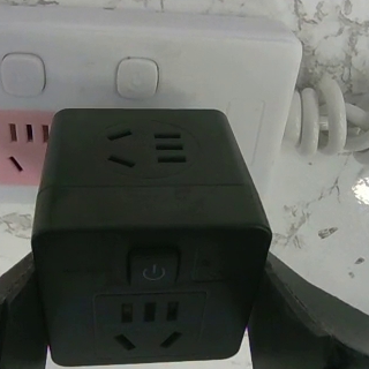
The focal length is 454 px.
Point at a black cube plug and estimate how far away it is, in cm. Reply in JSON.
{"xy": [151, 183], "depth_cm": 11.8}
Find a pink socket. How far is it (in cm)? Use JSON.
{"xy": [19, 143], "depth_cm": 18.0}
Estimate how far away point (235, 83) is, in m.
0.170
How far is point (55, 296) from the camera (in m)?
0.116
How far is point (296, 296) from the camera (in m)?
0.098
